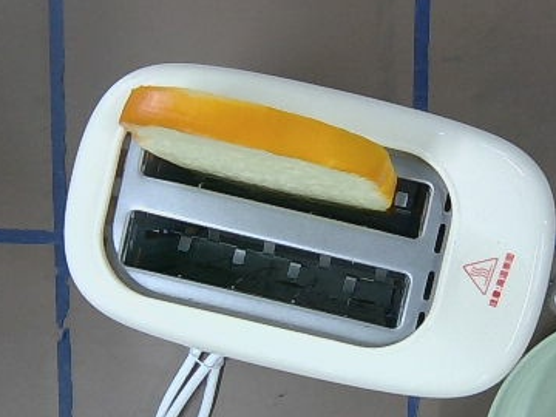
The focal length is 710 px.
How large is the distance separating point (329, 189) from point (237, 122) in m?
0.063

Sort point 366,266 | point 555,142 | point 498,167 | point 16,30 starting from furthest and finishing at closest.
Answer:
point 16,30 → point 555,142 → point 366,266 → point 498,167

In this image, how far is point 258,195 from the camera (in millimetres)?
336

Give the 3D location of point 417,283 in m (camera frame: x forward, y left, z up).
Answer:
(0.316, -0.063, -0.034)

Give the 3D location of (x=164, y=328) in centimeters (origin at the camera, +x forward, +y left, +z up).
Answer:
(33.0, 5.1, -5.4)

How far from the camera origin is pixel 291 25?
1.569ft

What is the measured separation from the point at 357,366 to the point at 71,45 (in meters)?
0.311

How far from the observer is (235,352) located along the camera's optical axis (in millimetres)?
327

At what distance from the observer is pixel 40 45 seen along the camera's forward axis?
506 millimetres

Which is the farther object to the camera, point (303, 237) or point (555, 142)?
point (555, 142)

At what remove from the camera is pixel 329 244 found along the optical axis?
321mm

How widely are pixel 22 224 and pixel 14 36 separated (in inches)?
5.01

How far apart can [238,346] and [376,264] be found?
7.2 cm

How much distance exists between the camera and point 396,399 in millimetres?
483

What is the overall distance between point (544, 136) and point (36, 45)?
0.345 m

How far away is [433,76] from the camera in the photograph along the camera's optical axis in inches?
18.33

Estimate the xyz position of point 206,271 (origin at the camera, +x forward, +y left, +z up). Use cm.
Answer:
(35.1, 3.4, -3.0)

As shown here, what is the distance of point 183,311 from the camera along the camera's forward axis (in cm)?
32.7

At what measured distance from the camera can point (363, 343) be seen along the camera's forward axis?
12.56 inches

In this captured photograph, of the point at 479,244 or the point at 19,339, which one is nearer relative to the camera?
the point at 479,244

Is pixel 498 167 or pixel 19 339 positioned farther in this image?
pixel 19 339

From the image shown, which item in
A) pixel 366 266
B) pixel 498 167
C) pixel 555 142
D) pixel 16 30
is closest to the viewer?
pixel 498 167

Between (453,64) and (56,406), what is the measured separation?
0.365 meters
